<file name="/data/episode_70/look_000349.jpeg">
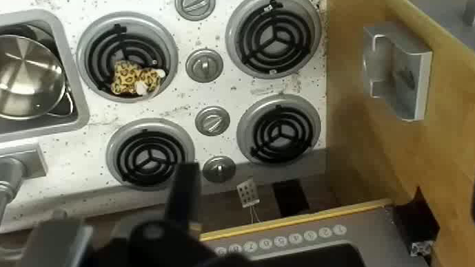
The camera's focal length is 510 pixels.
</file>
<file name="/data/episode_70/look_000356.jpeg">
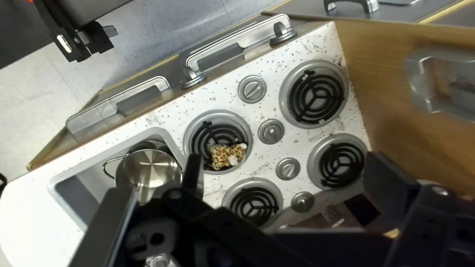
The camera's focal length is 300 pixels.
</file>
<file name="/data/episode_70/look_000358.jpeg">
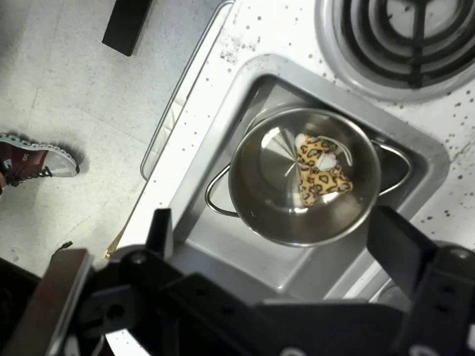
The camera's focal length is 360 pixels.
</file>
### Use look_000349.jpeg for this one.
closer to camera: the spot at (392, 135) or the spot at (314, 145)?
spot at (392, 135)

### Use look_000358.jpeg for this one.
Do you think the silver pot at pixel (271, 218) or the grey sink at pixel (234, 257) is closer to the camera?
silver pot

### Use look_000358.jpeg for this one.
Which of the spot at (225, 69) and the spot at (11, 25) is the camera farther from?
spot at (11, 25)

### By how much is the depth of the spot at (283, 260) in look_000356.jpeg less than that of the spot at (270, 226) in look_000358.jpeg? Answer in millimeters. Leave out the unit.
266

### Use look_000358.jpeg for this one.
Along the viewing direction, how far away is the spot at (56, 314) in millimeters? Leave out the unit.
76

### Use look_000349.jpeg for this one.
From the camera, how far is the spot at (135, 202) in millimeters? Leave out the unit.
831

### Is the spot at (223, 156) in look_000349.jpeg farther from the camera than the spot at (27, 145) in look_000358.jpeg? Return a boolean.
False

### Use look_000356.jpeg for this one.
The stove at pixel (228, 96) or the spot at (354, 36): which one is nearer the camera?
spot at (354, 36)

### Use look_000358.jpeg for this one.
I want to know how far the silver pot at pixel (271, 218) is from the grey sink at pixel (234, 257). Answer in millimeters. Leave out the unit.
87

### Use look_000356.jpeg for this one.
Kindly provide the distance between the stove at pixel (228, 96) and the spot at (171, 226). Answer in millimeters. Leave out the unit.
460

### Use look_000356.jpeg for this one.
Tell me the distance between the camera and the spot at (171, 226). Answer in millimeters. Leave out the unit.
97

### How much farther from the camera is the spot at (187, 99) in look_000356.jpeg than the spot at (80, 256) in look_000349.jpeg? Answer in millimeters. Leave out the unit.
433

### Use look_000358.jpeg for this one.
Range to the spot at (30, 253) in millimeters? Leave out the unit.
1118

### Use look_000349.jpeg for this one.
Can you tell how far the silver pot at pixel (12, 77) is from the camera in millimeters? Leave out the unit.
693

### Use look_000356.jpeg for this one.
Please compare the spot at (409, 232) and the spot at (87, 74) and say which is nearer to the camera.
spot at (409, 232)

